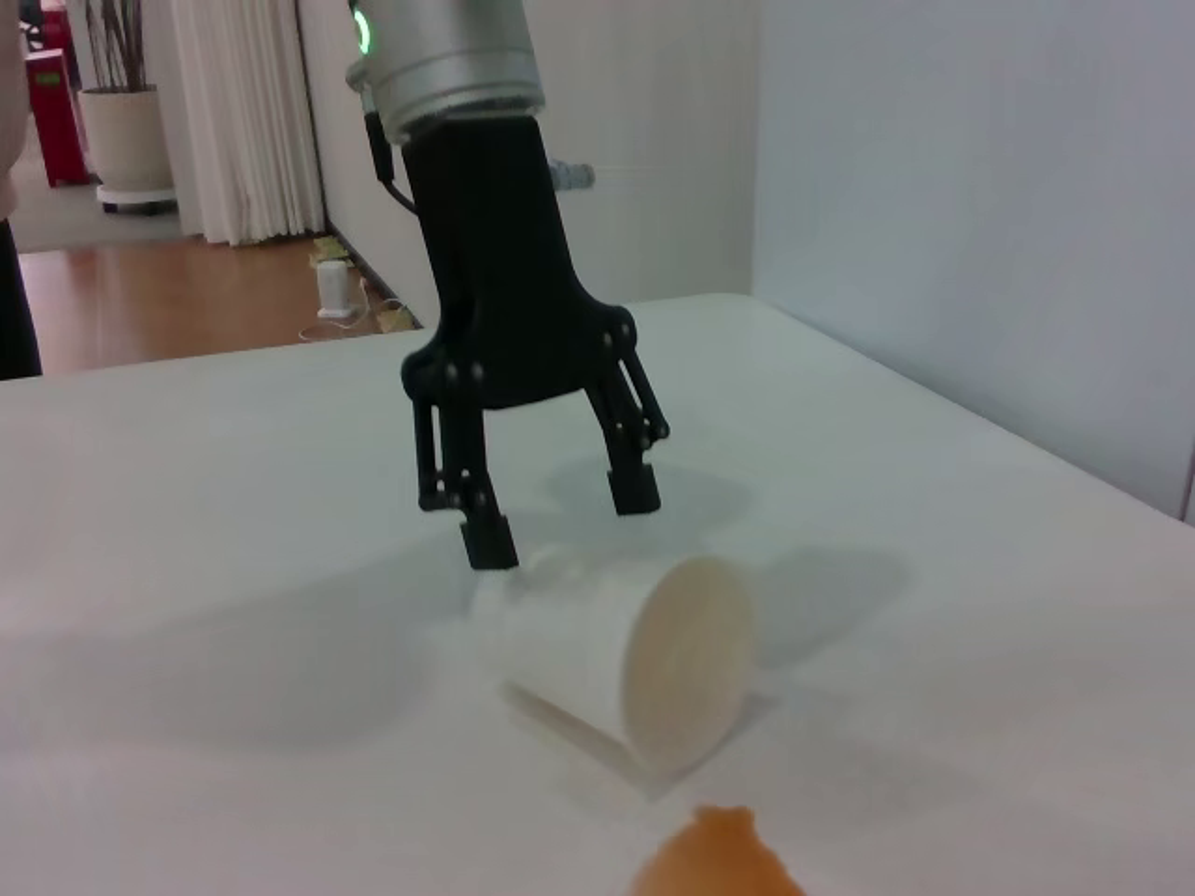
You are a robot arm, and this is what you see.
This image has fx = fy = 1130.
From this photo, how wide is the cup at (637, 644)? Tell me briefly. The physical width of the cup at (637, 644) comes out to 5.6 centimeters.
